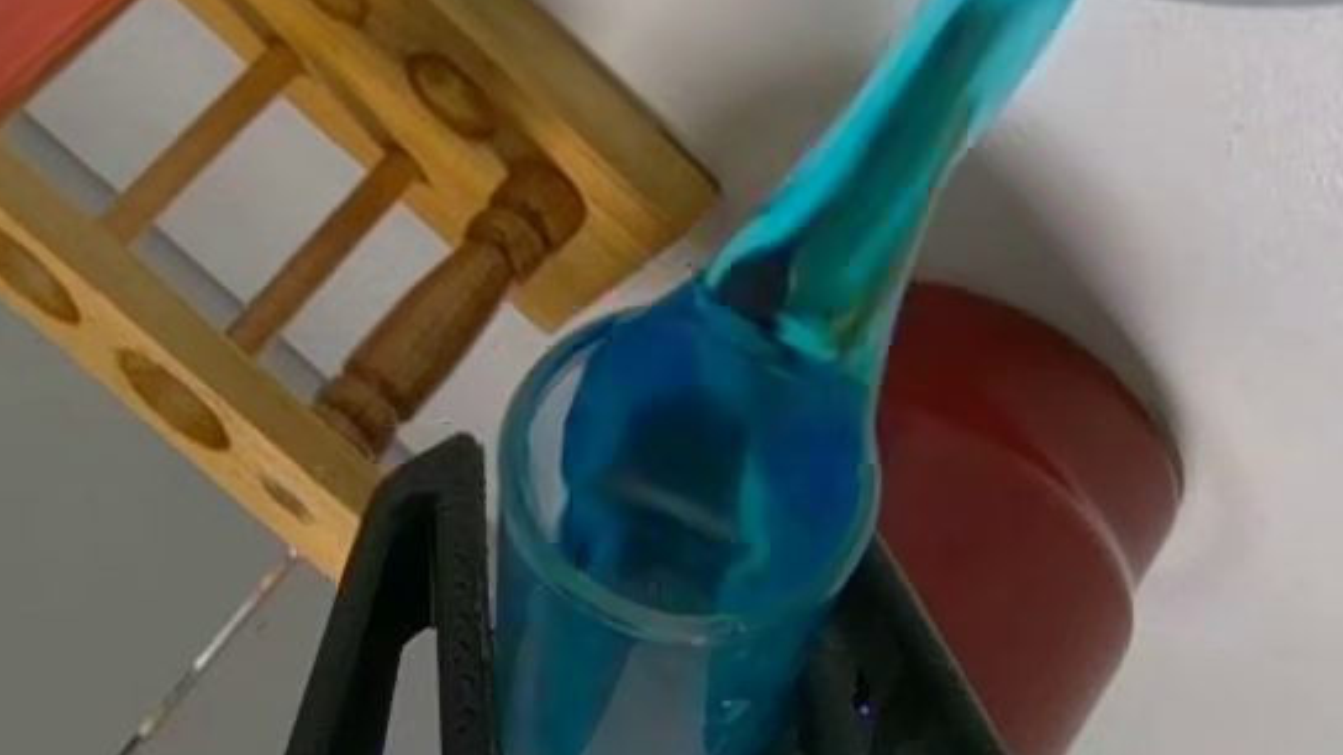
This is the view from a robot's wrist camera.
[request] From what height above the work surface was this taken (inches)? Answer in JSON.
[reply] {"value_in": 6.1}
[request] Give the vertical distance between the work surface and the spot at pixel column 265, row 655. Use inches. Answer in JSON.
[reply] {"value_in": 2.8}
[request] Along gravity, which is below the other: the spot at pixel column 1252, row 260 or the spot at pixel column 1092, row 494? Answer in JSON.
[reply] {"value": "spot at pixel column 1252, row 260"}
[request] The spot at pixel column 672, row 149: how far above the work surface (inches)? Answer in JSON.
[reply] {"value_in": 0.0}
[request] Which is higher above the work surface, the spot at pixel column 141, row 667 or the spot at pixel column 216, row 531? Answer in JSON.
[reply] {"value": "spot at pixel column 141, row 667"}
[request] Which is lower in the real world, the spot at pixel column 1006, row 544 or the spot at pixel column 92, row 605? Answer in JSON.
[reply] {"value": "spot at pixel column 1006, row 544"}
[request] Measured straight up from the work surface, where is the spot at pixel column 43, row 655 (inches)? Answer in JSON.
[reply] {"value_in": 4.4}
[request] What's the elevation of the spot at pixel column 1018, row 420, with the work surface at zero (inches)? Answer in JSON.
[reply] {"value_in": 0.8}
